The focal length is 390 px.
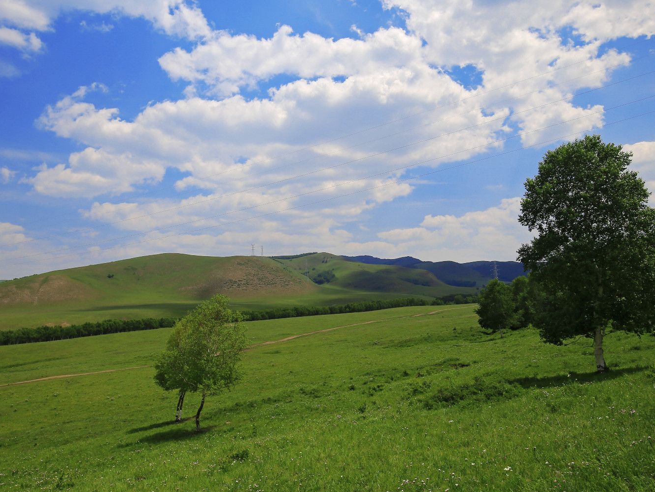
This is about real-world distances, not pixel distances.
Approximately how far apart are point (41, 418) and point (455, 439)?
49.4 m

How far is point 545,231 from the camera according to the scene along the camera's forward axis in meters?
30.2

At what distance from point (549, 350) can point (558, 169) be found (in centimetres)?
2208

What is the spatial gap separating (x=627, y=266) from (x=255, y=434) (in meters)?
28.3

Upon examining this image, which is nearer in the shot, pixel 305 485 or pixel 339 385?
pixel 305 485

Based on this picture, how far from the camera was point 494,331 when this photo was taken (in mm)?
76824

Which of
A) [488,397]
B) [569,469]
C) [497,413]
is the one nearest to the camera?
[569,469]

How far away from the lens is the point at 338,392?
1465 inches

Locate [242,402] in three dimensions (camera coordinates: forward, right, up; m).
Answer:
(41.02, -9.19, -16.81)

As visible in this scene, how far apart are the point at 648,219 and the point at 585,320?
7923mm

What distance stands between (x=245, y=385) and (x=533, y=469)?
44971 millimetres

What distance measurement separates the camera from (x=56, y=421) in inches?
1650

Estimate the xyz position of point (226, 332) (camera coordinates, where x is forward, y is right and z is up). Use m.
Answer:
(38.16, -10.16, -8.66)

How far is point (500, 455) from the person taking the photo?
13388 mm

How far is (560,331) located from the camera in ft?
98.9

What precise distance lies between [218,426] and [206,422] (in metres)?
3.13

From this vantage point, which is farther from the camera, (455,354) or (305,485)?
(455,354)

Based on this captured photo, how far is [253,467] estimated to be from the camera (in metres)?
16.0

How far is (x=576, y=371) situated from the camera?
29979 mm

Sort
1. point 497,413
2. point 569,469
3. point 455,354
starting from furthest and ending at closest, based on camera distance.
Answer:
point 455,354
point 497,413
point 569,469

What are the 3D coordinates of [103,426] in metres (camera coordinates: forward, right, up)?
(38.73, -23.18, -18.60)

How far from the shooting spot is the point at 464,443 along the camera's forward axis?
52.1 feet

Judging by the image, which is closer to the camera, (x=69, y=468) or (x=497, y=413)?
(x=497, y=413)
